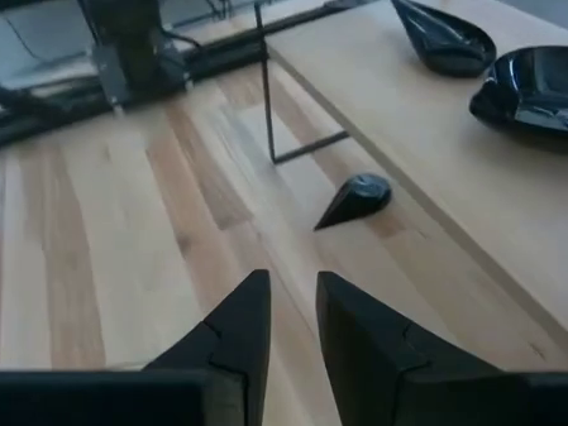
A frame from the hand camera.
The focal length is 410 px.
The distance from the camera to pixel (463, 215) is 0.22 metres.
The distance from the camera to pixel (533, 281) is 0.19 metres.
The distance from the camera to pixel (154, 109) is 0.58 metres.
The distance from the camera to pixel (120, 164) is 0.50 metres.
